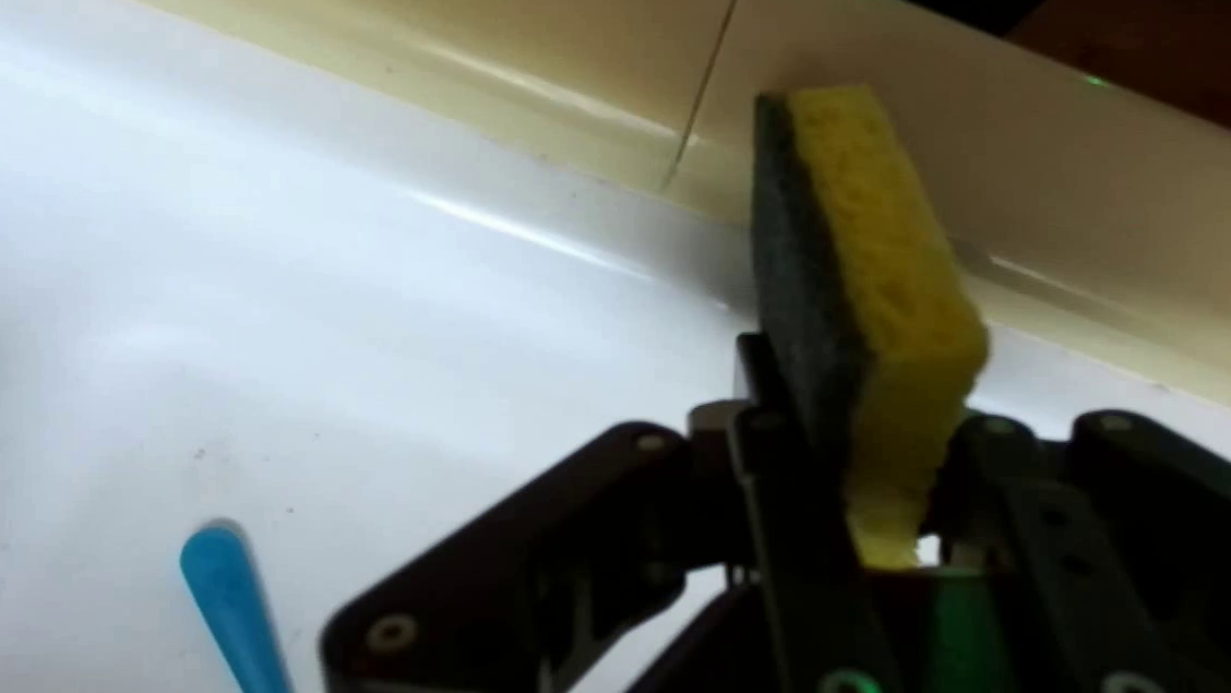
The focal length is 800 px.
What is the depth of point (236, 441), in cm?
31.4
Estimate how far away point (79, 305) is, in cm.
29.4
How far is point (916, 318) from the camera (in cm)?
9.5
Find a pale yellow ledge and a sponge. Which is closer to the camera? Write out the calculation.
Pale yellow ledge: at (1144, 227), depth ~ 17.1 cm
Sponge: at (868, 314), depth ~ 9.7 cm
Depths: 9.7 < 17.1
Closer: sponge
